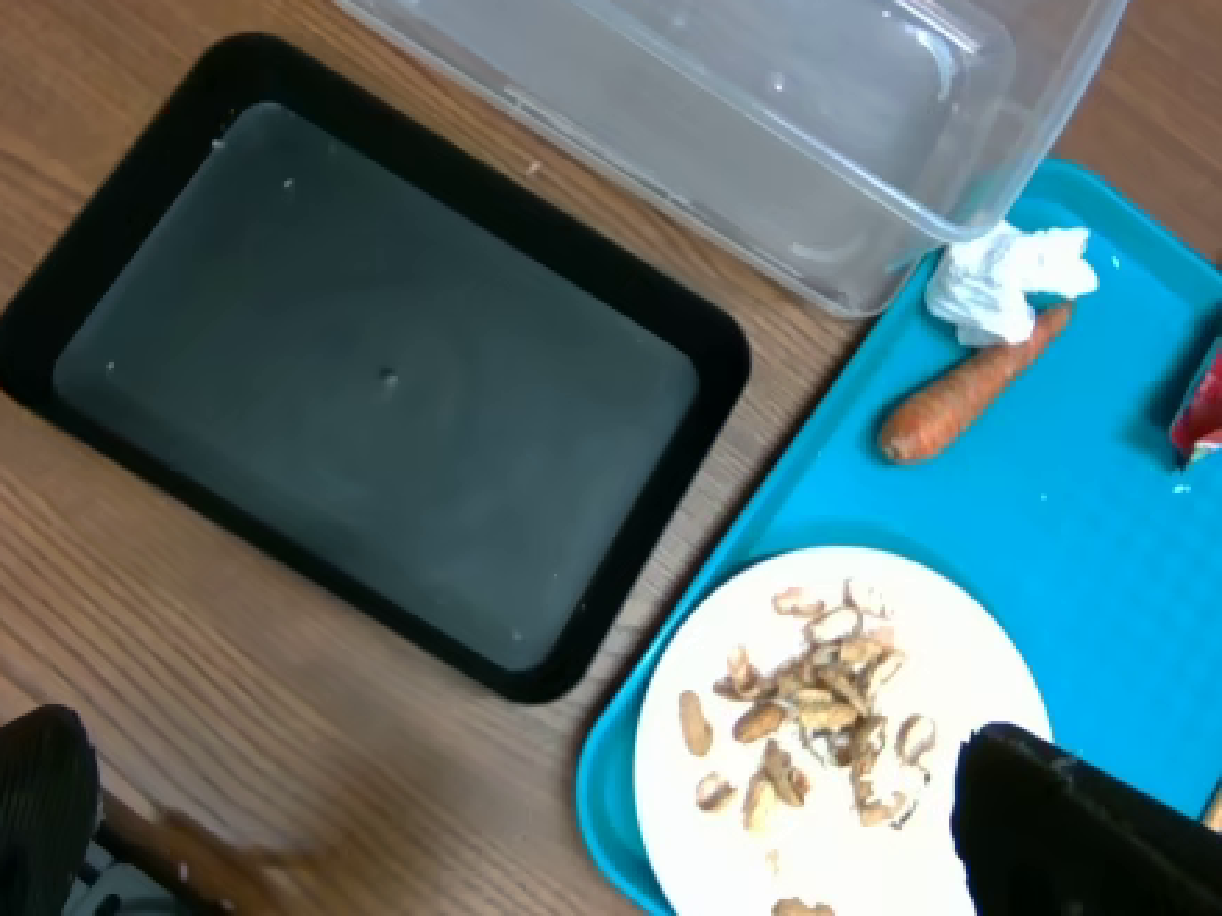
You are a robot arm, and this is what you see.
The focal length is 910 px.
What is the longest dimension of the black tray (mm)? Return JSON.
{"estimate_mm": 275}

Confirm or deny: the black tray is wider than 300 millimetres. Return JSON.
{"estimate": false}

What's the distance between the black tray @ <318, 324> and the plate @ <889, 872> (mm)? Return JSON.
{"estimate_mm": 342}

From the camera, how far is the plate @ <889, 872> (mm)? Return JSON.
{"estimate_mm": 383}

